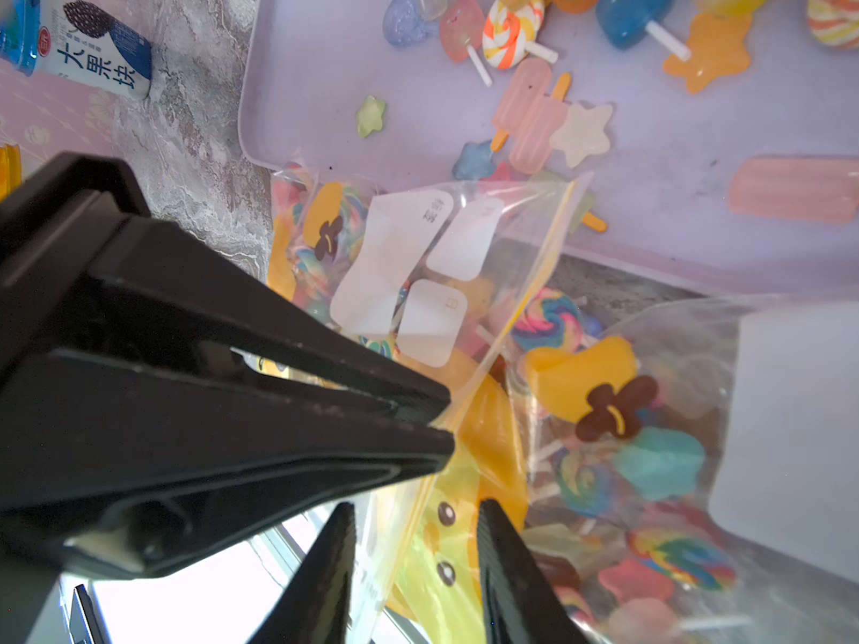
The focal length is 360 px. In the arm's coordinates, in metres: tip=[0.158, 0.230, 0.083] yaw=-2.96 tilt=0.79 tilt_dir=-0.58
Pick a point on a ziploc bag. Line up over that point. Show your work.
Ziploc bag: pixel (724, 439)
Going straight down, the gripper lands at: (474, 480)
Gap right in the picture ≈ 0.064 m
Gap up in the picture ≈ 0.024 m
Picture right, in the arm's axes = (cos(yaw), sin(yaw)) = (cos(-2.96), sin(-2.96)) = (-0.984, -0.181)
Picture up, in the arm's axes = (-sin(yaw), cos(yaw)) = (0.181, -0.984)
Move = gap right × picture right + gap up × picture up = 0.064 × (-0.984, -0.181) + 0.024 × (0.181, -0.984) = (-0.059, -0.035) m
Goal = tip + move = (0.158, 0.230) + (-0.059, -0.035) = (0.099, 0.195) m
Length of the move = √((-0.059)² + (-0.035)²) = 0.069 m
Already lined up (within 0.02 m)? 0.069 ≥ 0.02, so no
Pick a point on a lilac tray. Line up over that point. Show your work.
Lilac tray: pixel (817, 99)
Going straight down, the gripper lands at: (474, 480)
Gap right in the picture ≈ 0.090 m
Gap up in the picture ≈ 0.109 m
Picture right, in the arm's axes = (cos(yaw), sin(yaw)) = (cos(-2.96), sin(-2.96)) = (-0.984, -0.181)
Picture up, in the arm's axes = (-sin(yaw), cos(yaw)) = (0.181, -0.984)
Move = gap right × picture right + gap up × picture up = 0.090 × (-0.984, -0.181) + 0.109 × (0.181, -0.984) = (-0.069, -0.124) m
Goal = tip + move = (0.158, 0.230) + (-0.069, -0.124) = (0.089, 0.106) m
Length of the move = √((-0.069)² + (-0.124)²) = 0.142 m
Already lined up (within 0.02 m)? 0.142 ≥ 0.02, so no
